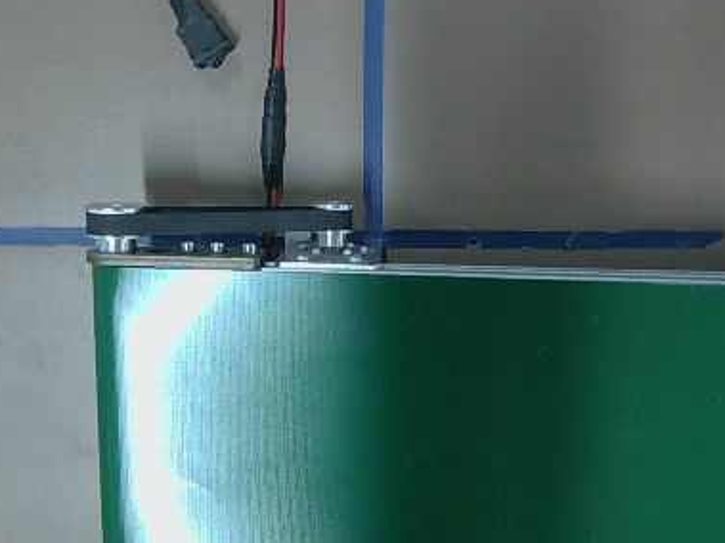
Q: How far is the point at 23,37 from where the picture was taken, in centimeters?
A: 45.9
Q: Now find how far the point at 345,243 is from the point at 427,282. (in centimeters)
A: 5.3
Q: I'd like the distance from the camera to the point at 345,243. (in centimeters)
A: 43.8
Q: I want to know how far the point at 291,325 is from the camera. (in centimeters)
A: 41.2
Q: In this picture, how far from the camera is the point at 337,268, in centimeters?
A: 40.9
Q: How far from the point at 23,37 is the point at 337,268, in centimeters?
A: 20.8
